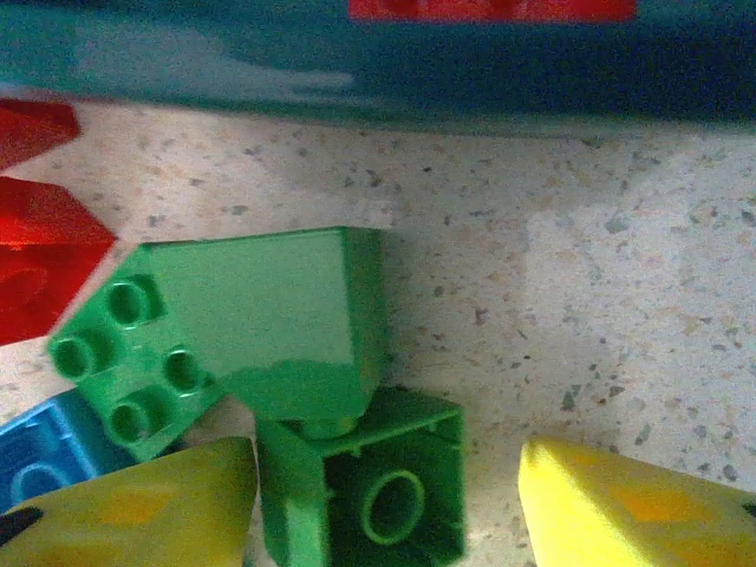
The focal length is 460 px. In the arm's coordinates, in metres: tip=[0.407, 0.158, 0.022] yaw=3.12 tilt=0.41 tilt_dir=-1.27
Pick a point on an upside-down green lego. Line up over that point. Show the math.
Upside-down green lego: pixel (390, 503)
Spot straight below the gripper: (386, 459)
Gap right in the picture ≈ 0.001 m
Gap up in the picture ≈ -0.006 m
Picture right, in the arm's axes = (cos(yaw), sin(yaw)) = (cos(3.12), sin(3.12)) = (-1.000, 0.022)
Picture up, in the arm's axes = (-sin(yaw), cos(yaw)) = (-0.022, -1.000)
Move = gap right × picture right + gap up × picture up = 0.001 × (-1.000, 0.022) + (-0.006) × (-0.022, -1.000) = (-0.001, 0.006) m
New position = tip + move = (0.407, 0.158) + (-0.001, 0.006) = (0.406, 0.164) m
Distance to move = √((-0.001)² + 0.006²) = 0.006 m
Already lined up (within 0.02 m)? 0.006 < 0.02, so yes
